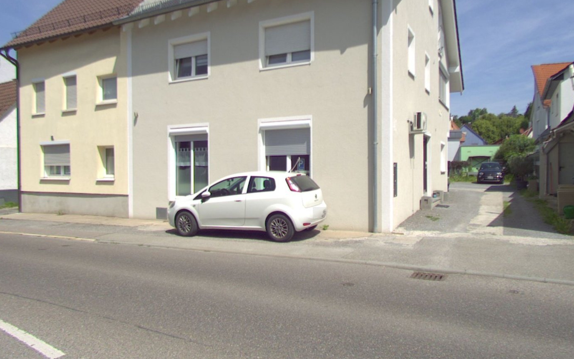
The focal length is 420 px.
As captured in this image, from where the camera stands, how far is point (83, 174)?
1453cm

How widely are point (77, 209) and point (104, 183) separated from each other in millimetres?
1770

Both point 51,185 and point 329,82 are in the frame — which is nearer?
point 329,82

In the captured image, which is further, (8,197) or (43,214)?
(8,197)

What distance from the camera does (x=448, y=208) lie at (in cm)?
1343

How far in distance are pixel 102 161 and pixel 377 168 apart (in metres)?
9.76

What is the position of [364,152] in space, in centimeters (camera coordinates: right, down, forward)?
(183, -60, 981)

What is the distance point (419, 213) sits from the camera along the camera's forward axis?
11.9 m

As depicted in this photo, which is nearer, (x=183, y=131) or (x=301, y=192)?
(x=301, y=192)

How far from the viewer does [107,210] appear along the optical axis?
1402 centimetres

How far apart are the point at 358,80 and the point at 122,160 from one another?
8.22 m

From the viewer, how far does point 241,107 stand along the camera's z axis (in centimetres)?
1140

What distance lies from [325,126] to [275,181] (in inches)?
70.6

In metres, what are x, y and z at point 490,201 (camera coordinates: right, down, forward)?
(7.62, 0.80, 15.72)

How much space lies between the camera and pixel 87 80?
14.3 m

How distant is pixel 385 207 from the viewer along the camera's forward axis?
9.64 m

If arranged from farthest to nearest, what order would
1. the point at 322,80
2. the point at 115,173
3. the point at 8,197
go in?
1. the point at 8,197
2. the point at 115,173
3. the point at 322,80

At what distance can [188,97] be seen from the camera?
483 inches

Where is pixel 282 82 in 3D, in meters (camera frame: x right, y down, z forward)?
(-0.12, -2.45, 10.83)

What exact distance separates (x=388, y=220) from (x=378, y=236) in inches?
22.2

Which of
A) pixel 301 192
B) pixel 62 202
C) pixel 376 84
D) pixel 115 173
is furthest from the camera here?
pixel 62 202

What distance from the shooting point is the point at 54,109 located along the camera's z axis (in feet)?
49.8

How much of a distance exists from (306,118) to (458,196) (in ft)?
31.1
